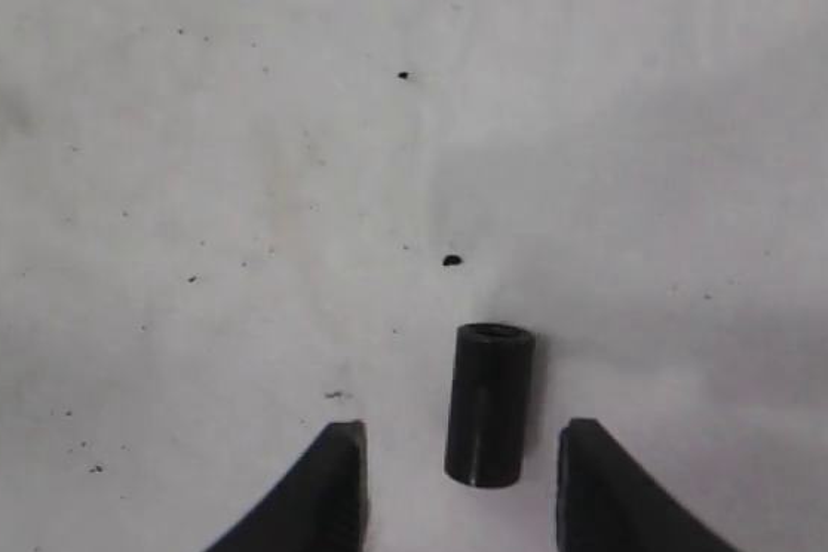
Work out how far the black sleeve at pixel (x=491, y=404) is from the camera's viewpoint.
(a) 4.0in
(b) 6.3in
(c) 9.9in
(b)
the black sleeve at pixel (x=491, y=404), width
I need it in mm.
18mm
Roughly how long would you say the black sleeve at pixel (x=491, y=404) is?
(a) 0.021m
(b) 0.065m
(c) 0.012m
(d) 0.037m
(d)
